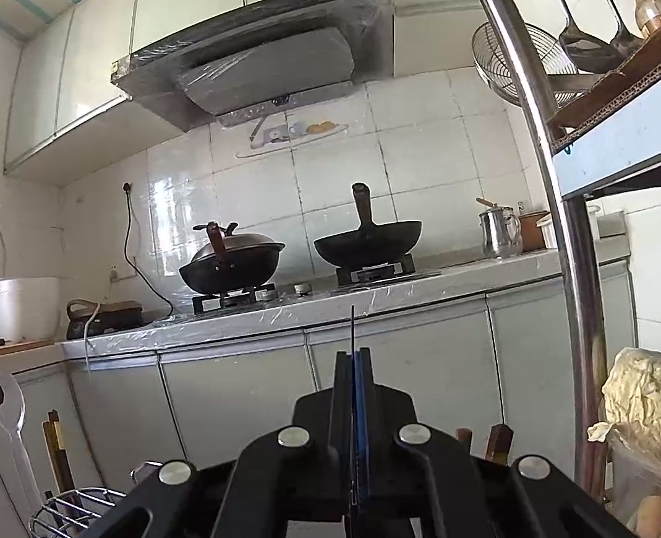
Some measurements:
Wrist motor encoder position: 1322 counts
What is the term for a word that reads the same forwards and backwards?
Such a word is called a palindrome.
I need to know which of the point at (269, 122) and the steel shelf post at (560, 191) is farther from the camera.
The point at (269, 122).
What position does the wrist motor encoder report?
1322 counts.
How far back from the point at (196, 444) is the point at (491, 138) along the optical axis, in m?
0.421 metres.
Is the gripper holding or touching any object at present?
No object is clearly held by the gripper, although a thin dark vertical shape is visible where its jaws meet.
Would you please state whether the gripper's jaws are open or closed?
The gripper's jaws appear to be closed or very nearly closed.
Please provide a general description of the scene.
The photo shows a kitchen with white tiled walls, pale cabinets and a long counter, viewed from a low angle. Two dark pans rest on gas burners beneath a range hood, and a metal pitcher stands farther along the counter. A shelf with a shiny metal post is on the right, and a black gripper occupies the lower foreground.
